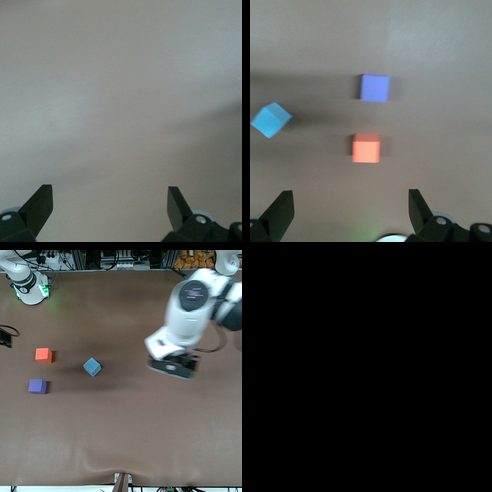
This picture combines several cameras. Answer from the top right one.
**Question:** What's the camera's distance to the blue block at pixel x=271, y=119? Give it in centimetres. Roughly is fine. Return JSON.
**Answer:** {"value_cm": 47}

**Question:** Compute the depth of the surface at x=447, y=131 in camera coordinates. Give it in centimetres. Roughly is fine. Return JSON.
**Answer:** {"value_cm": 56}

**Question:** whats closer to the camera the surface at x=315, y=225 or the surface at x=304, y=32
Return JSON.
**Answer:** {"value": "surface at x=304, y=32"}

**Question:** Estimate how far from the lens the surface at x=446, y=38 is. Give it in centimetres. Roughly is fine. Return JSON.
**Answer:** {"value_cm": 48}

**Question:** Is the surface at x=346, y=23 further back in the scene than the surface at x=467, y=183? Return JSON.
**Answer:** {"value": false}

